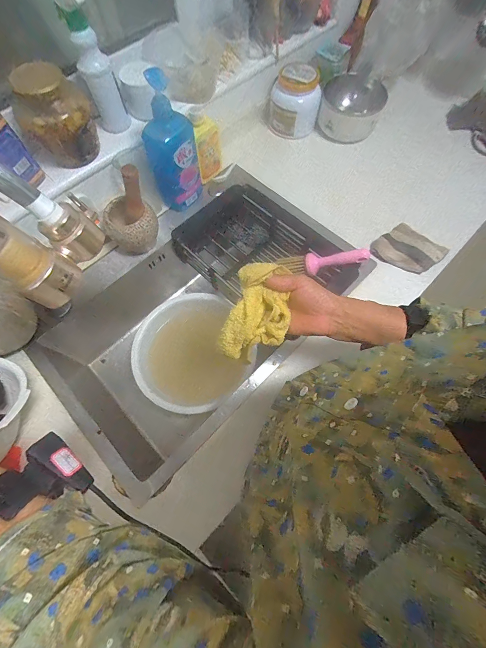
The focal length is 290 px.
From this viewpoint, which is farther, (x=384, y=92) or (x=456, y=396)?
(x=384, y=92)

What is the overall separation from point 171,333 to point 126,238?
0.23 metres

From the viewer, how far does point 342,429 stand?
23.5 centimetres

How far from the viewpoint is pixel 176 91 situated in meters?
0.64

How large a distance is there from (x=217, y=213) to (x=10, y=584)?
28.20 inches

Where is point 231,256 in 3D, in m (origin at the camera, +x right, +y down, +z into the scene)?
(-0.030, -0.174, 0.753)

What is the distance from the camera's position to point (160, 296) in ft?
2.70

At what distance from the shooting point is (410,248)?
0.61 meters

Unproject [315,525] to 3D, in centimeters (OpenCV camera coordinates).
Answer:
(4.3, 11.8, 17.1)

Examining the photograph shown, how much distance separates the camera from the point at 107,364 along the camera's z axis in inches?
29.15

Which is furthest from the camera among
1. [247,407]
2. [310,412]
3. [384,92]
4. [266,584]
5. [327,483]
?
[384,92]

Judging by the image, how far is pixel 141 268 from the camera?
0.78 metres

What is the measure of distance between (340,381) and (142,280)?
63.5 centimetres

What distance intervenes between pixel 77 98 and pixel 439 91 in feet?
2.97

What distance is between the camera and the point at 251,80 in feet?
2.37

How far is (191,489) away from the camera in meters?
0.47

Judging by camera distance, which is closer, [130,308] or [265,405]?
[265,405]

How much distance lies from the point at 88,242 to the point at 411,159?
2.979 feet

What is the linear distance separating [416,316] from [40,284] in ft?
1.44

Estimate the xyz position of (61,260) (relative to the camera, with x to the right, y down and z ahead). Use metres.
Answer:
(-0.197, -0.070, 0.318)

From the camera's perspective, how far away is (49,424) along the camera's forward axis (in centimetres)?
52.1

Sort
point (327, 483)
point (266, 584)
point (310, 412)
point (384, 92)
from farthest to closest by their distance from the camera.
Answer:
point (384, 92), point (310, 412), point (327, 483), point (266, 584)

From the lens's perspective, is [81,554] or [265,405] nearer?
[81,554]
